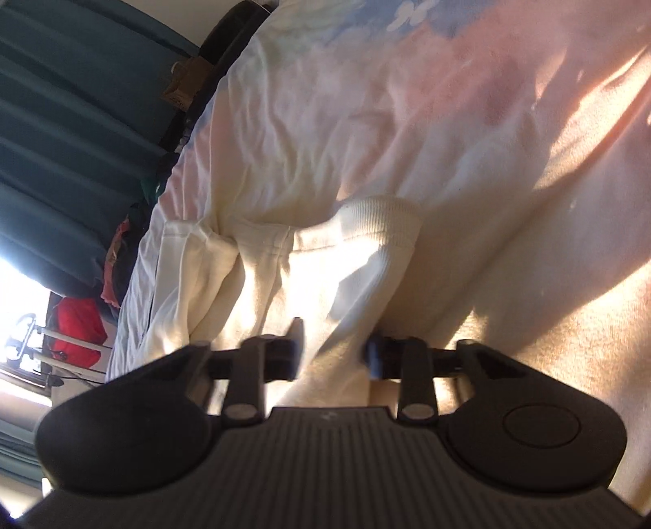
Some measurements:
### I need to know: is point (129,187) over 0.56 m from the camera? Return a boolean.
true

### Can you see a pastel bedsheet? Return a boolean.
true

